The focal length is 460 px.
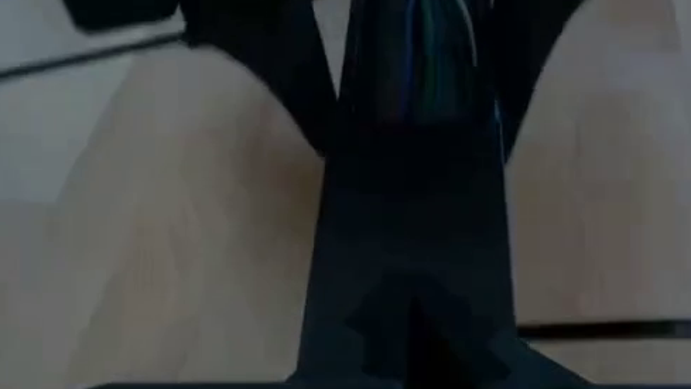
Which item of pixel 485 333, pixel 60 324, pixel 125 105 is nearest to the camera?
pixel 485 333

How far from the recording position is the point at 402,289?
90 mm

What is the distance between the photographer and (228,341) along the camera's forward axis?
6.25 inches

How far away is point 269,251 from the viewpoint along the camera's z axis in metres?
0.17

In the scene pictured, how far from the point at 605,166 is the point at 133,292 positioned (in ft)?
0.60

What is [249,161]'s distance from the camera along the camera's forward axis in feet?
0.63

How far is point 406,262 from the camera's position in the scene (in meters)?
0.11

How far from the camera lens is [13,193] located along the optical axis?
201 millimetres

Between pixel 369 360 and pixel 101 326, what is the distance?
5.64 inches

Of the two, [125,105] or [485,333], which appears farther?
[125,105]

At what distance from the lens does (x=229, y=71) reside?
0.710 ft

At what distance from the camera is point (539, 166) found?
0.562 ft

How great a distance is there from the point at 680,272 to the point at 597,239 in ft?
0.09

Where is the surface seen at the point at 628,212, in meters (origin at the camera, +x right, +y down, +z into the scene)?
(0.100, 0.007, 0.157)

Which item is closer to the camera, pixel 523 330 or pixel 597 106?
pixel 523 330

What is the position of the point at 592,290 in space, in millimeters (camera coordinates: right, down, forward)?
(82, 32, 147)

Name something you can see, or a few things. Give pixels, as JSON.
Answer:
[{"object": "wide flat black bar", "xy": [410, 236]}]

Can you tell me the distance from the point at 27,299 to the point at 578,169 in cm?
21.6
